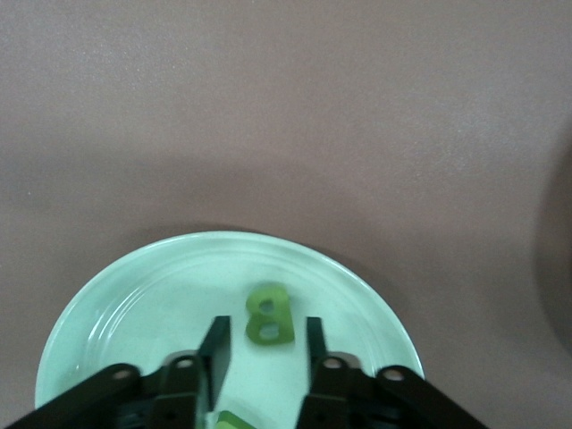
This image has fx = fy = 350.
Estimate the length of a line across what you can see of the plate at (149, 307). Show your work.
True size: about 16.7 cm
Edge pixels: (63, 312), (412, 344)
Size in pixels = sqrt((412 - 63)^2 + (344 - 312)^2) = 350 px
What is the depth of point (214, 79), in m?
0.174
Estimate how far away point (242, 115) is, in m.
0.176
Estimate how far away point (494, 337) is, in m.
0.192
